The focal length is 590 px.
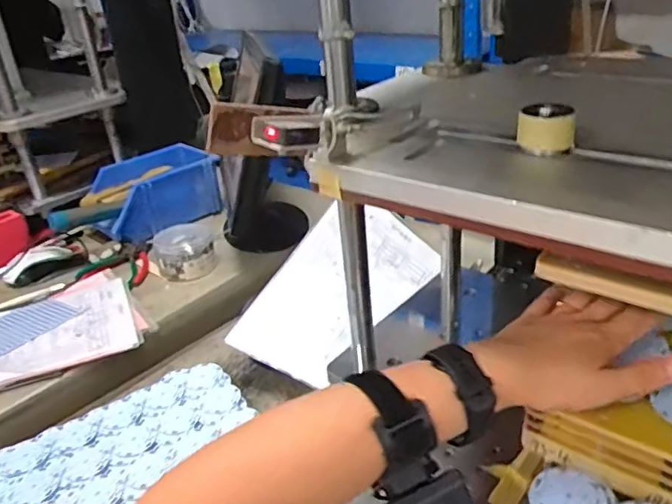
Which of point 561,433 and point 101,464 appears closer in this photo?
point 561,433

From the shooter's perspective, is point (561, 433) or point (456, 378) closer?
point (456, 378)

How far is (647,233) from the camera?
28.0 centimetres

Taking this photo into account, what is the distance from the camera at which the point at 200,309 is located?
91.0 cm

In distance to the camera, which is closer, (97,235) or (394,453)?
(394,453)

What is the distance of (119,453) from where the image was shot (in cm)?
60.7

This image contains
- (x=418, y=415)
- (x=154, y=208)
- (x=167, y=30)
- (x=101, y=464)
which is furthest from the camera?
(x=167, y=30)

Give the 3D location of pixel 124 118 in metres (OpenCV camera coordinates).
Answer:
(-0.446, -0.281, 1.239)

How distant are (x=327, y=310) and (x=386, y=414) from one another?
1.320 ft

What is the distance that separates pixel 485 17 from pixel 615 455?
0.553 m

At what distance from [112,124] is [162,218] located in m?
0.270

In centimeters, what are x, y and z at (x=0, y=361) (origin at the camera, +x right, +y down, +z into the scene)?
(-45.9, 14.9, 80.0)

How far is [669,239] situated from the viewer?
274 millimetres

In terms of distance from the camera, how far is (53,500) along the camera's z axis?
55.4cm

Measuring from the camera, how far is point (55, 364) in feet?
2.536

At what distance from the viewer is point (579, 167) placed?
0.368 meters

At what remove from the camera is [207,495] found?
306 millimetres

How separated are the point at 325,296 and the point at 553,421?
14.37 inches

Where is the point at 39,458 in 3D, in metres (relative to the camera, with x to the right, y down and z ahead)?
(-0.304, 0.211, 0.600)

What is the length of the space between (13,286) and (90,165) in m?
0.375

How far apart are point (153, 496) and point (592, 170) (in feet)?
1.038

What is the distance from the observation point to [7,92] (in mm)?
1144

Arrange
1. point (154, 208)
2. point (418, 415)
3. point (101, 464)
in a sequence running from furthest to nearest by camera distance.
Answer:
point (154, 208), point (101, 464), point (418, 415)
